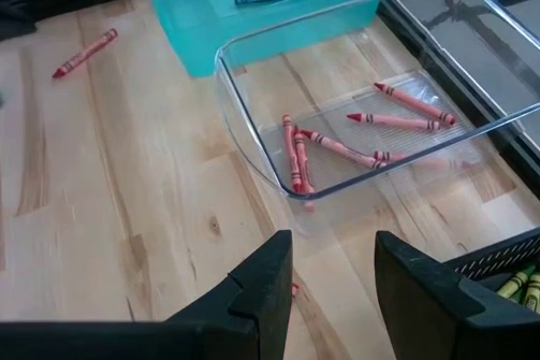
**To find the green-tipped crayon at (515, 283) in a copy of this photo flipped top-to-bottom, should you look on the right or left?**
right

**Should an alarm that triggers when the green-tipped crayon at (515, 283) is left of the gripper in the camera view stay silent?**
yes

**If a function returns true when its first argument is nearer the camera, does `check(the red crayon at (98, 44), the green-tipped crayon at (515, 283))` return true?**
no

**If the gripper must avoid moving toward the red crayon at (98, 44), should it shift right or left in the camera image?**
right

